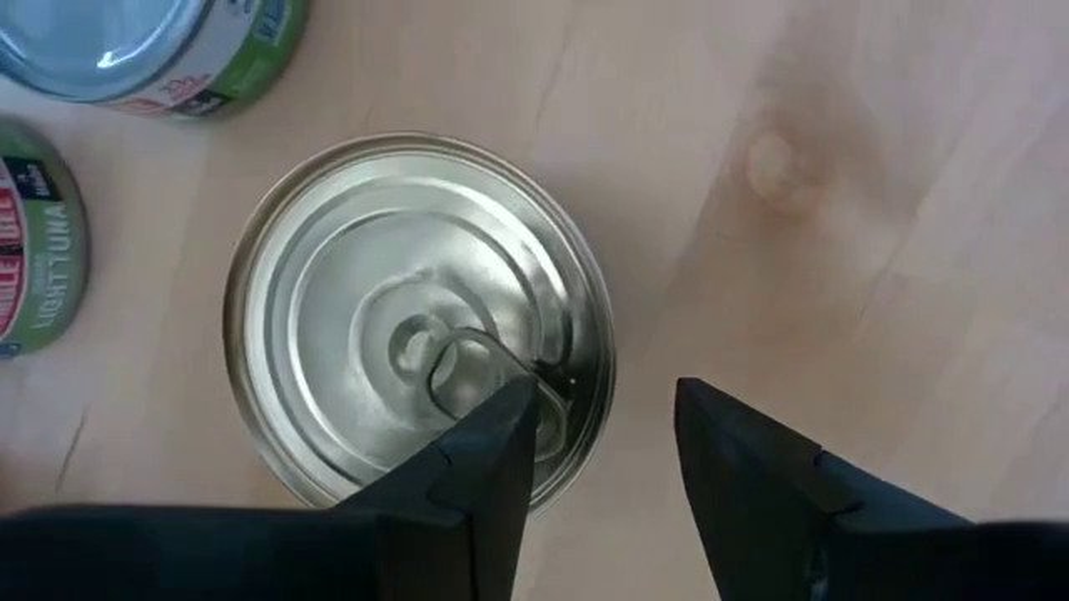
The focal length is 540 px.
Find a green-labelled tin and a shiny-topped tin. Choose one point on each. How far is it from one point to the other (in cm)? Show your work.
Green-labelled tin: pixel (42, 214), depth: about 15.1 cm
Shiny-topped tin: pixel (418, 286), depth: about 10.3 cm
Difference across the image: about 11.9 cm
Depth difference = 15.1 - 10.3 = 4.8 cm
Straight-line distance = sqrt(difference across the image^2 + depth difference^2) = sqrt(11.9^2 + 4.8^2) = 12.8 cm
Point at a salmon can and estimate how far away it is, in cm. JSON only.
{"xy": [146, 57], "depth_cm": 11.9}
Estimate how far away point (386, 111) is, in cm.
14.0
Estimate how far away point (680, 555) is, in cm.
14.3
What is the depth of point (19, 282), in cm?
14.8
